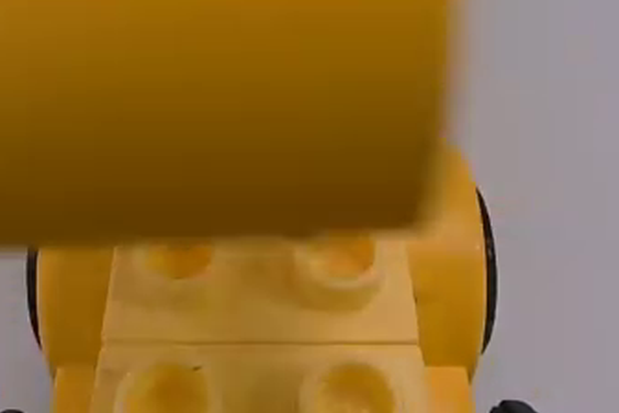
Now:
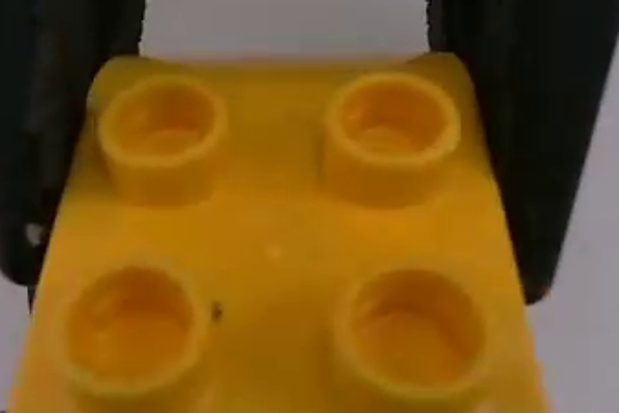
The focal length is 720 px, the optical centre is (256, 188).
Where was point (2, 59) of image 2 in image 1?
moved
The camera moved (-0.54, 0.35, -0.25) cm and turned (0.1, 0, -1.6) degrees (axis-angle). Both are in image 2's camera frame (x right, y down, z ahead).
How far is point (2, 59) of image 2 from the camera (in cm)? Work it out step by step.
Same point in image 1: it moved, so can't triangulate
Depth ≈ 5.2 cm
